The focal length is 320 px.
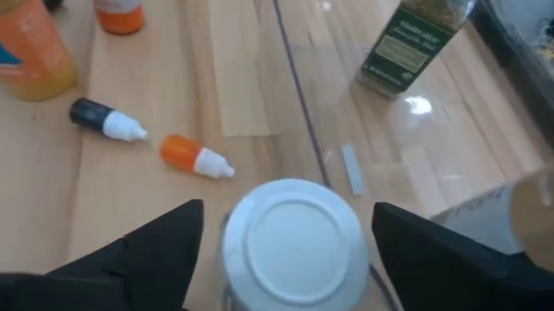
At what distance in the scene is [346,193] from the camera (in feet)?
0.744

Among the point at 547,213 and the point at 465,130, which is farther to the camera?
the point at 465,130

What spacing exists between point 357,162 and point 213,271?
130mm

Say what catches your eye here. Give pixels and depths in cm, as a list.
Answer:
- green-labelled spice jar (414, 35): 22.1 cm
- white lid (292, 236): 9.4 cm

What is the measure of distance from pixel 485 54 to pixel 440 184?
18.0 cm

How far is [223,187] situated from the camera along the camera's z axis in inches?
8.27

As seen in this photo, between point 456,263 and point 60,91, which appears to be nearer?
point 456,263

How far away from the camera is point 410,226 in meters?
0.085

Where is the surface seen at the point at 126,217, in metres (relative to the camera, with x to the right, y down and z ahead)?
(-0.092, 0.038, 0.188)

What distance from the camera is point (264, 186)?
0.102 metres

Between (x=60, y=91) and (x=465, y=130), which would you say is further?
(x=465, y=130)

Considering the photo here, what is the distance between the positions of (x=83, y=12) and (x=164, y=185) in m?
0.173

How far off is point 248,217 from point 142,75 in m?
0.190

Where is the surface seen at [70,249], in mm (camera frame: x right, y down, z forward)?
(-118, 54, 174)

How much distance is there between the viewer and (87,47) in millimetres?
241

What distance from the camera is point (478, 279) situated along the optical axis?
0.062m

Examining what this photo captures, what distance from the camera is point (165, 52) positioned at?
9.97 inches

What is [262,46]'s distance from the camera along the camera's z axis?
27.8cm
